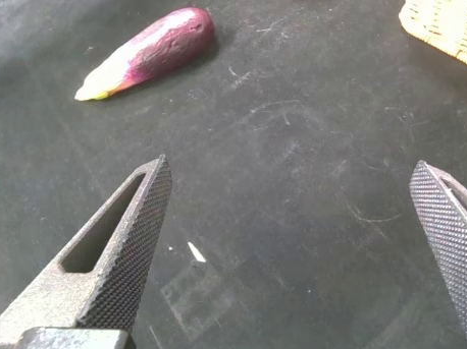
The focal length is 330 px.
the eggplant width, estimated (centimeters):
4.2
length estimate for the eggplant (centimeters):
16.6
